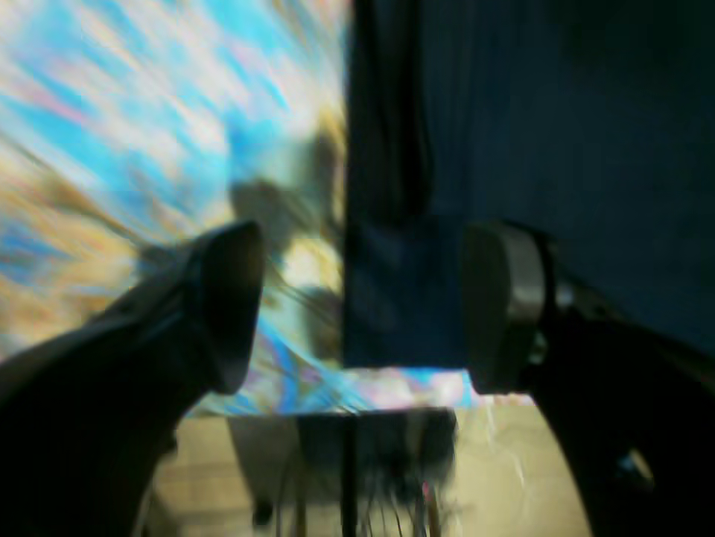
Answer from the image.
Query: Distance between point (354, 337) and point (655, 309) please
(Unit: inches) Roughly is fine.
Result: 5 inches
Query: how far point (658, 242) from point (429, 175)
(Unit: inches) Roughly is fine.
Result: 4 inches
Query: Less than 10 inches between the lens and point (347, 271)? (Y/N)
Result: Y
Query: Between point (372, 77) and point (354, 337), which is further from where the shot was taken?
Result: Point (354, 337)
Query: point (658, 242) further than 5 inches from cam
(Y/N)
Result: Y
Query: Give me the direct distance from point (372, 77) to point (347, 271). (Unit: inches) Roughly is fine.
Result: 3 inches
